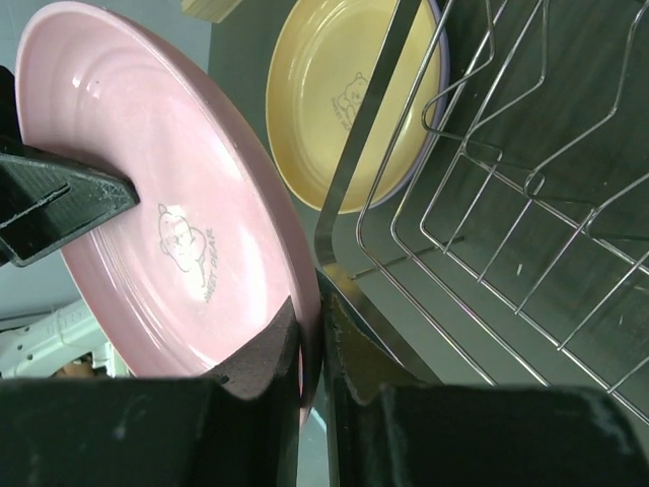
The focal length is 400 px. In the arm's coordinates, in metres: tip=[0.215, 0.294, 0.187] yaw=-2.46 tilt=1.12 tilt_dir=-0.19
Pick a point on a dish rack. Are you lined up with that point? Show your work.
Dish rack: at (525, 242)
Going straight down, the gripper lands at: (528, 261)
Error right in the image ≈ -0.002 m
Error up in the image ≈ 0.012 m
Image right, in the arm's axes = (cos(yaw), sin(yaw)) = (cos(-2.46), sin(-2.46)) = (-0.777, -0.630)
Image up, in the arm's axes = (-sin(yaw), cos(yaw)) = (0.630, -0.777)
Move = error right · image right + error up · image up = -0.002 · (-0.777, -0.630) + 0.012 · (0.630, -0.777) = (0.009, -0.008) m
Target = tip + move = (0.215, 0.294) + (0.009, -0.008) = (0.224, 0.286) m
Length of the move = √(0.009² + (-0.008)²) = 0.012 m
Lined up (within 0.02 m)? 0.012 < 0.02, so yes
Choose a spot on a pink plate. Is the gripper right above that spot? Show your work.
Pink plate: at (190, 273)
Going straight down, the gripper lands at: (528, 261)
Error right in the image ≈ -0.078 m
Error up in the image ≈ 0.000 m
Image right, in the arm's axes = (cos(yaw), sin(yaw)) = (cos(-2.46), sin(-2.46)) = (-0.777, -0.630)
Image up, in the arm's axes = (-sin(yaw), cos(yaw)) = (0.630, -0.777)
Move = error right · image right + error up · image up = -0.078 · (-0.777, -0.630) + 0.000 · (0.630, -0.777) = (0.061, 0.049) m
Target = tip + move = (0.215, 0.294) + (0.061, 0.049) = (0.276, 0.343) m
Length of the move = √(0.061² + 0.049²) = 0.078 m
Lined up (within 0.02 m)? 0.078 ≥ 0.02, so no
